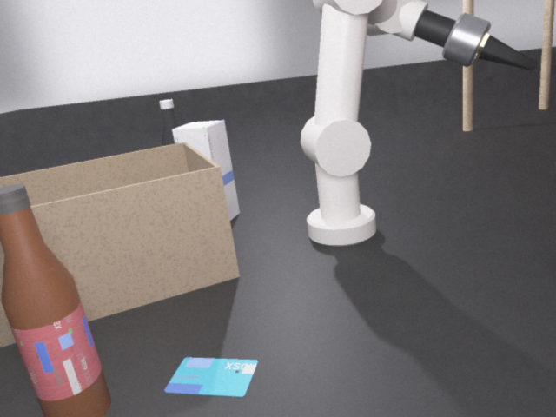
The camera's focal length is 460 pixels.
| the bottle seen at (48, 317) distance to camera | 0.392 meters |
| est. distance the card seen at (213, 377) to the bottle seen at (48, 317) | 0.175 meters |
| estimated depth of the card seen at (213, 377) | 0.476 meters |
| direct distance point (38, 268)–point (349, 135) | 0.462 meters |
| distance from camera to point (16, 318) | 0.388 meters |
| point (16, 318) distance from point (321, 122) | 0.485 meters |
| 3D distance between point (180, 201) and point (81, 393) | 0.273 meters |
